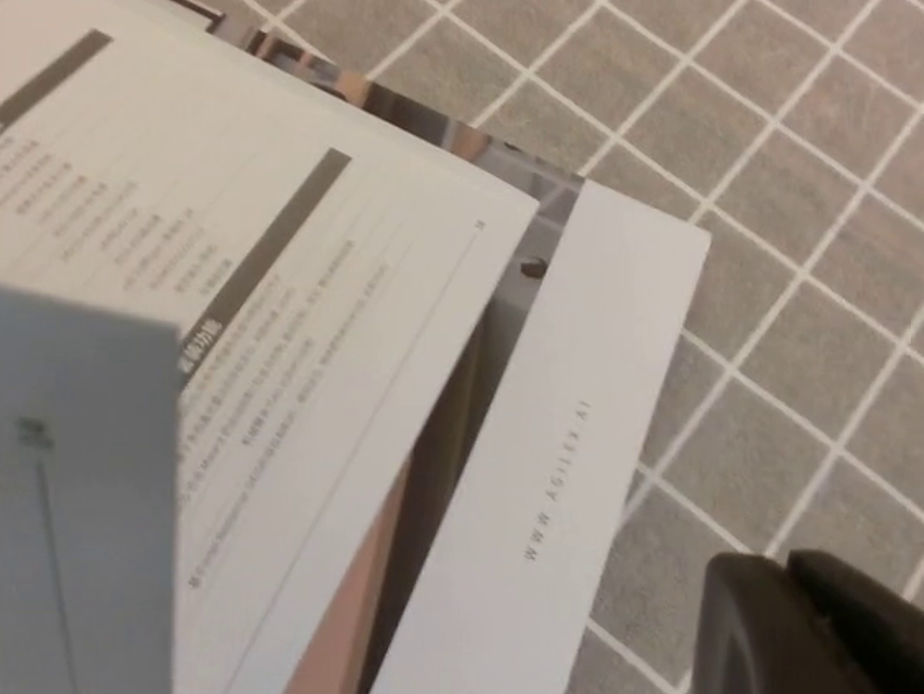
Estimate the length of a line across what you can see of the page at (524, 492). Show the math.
Actual size ≈ 4.6 cm
Edge pixels: (465, 468), (616, 530)
Size in the image = √((616 - 465)² + (530 - 468)²) = 163 px
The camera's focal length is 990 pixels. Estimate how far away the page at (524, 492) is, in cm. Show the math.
Depth = focal length × actual size / size in the image = 990 × 4.6 / 163 = 27.9 cm
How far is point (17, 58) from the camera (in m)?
0.317
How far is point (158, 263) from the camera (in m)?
0.282
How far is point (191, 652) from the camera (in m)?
0.243
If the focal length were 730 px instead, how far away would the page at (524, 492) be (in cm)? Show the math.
Depth = focal length × actual size / size in the image = 730 × 4.6 / 163 = 20.6 cm
